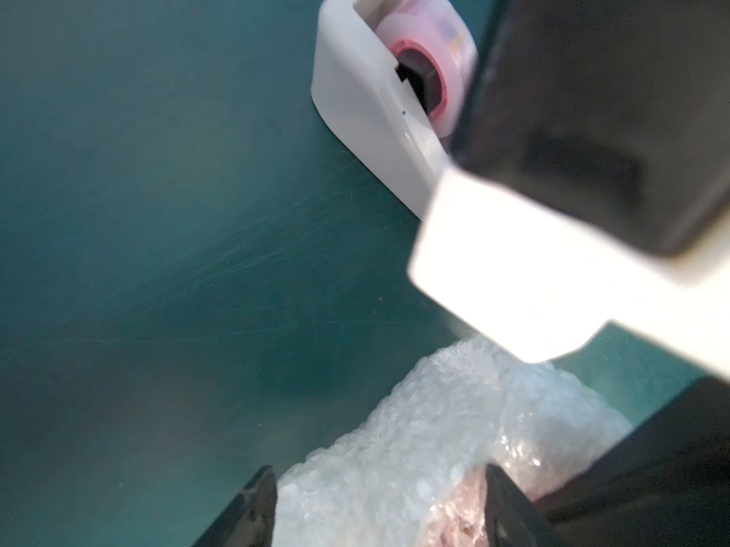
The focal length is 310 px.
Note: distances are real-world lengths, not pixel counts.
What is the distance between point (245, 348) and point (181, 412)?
0.135ft

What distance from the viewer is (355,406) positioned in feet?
0.546

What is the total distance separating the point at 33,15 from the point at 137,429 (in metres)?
0.187

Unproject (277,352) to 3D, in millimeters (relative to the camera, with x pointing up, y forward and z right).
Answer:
(-39, 162, -45)

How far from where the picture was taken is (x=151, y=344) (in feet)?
0.506

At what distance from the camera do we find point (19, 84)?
0.151 metres

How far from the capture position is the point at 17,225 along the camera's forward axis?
14.9 cm

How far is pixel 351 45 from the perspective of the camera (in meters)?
0.121

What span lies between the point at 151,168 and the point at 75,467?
13.7 cm

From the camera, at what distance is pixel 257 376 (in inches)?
6.31

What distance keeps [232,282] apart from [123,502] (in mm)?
110

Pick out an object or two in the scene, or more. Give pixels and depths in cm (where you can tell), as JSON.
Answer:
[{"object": "mug", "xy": [455, 520]}, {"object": "white tape dispenser", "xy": [359, 119], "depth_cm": 14.3}]

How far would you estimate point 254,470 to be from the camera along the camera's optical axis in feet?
0.520

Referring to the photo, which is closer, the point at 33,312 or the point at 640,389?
the point at 33,312

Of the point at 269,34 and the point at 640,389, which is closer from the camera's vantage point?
the point at 269,34

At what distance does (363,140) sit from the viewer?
0.152 metres

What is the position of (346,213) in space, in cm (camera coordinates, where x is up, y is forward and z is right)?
(3.1, 16.8, -1.0)

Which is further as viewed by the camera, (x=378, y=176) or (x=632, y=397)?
(x=632, y=397)
